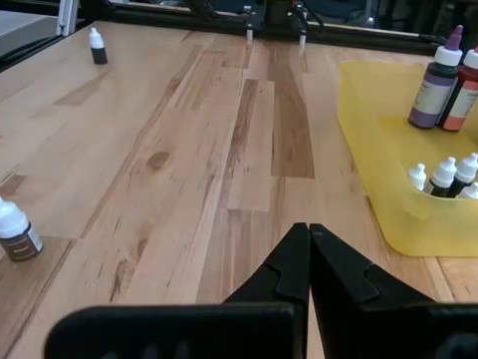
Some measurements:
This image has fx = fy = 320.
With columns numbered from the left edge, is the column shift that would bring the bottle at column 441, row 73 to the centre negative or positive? negative
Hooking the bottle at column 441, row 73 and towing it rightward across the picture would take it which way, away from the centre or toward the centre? away from the centre
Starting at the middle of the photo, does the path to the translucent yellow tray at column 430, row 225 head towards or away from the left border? away from
